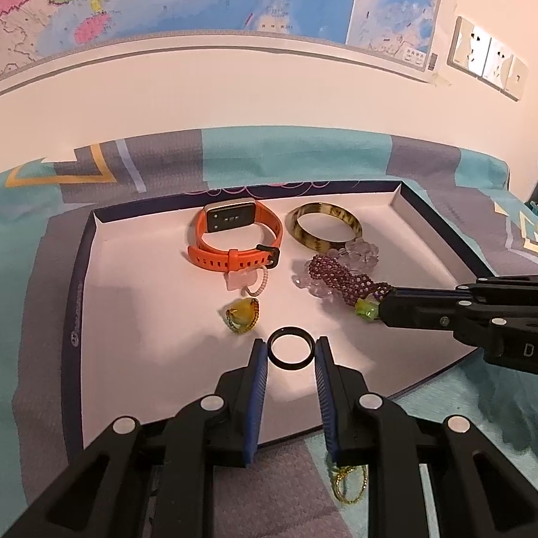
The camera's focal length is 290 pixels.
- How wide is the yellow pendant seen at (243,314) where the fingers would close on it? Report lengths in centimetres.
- roughly 2.3 centimetres
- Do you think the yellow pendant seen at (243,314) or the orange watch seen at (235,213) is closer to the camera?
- It looks like the yellow pendant is nearer.
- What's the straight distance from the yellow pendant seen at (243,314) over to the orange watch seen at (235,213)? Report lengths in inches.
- The distance is about 3.6 inches.
